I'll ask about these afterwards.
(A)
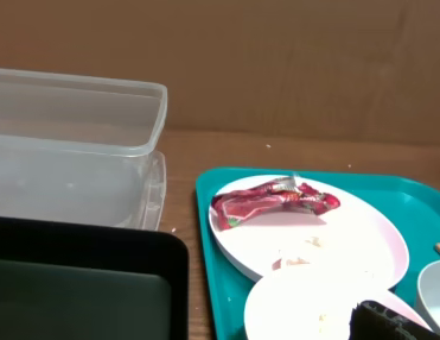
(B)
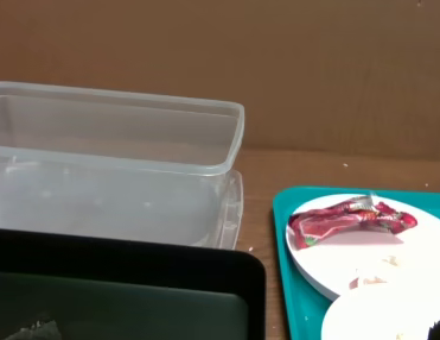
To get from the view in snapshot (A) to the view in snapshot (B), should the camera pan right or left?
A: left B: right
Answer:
A
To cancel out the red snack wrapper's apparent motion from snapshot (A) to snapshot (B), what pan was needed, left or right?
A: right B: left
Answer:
A
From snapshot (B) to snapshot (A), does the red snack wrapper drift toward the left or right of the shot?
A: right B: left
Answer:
B
